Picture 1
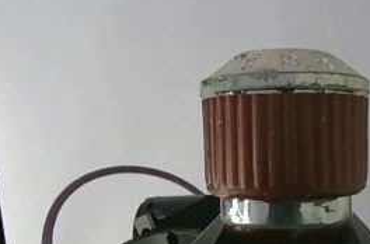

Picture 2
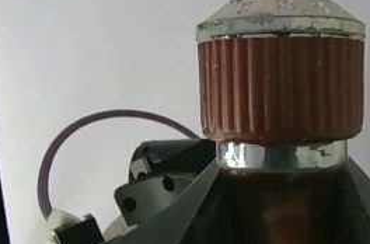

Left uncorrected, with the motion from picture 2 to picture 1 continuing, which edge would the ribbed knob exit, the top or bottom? Bottom.
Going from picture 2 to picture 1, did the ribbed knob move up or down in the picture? Down.
